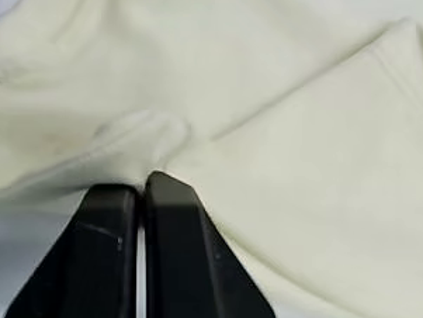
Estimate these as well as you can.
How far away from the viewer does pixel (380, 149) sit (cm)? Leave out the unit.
15.6
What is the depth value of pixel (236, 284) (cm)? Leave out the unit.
6.5
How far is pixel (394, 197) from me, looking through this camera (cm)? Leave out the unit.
15.2
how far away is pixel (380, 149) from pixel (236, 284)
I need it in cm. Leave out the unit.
10.7
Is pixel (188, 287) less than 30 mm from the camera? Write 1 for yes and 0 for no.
0
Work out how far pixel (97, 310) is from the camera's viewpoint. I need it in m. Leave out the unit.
0.058
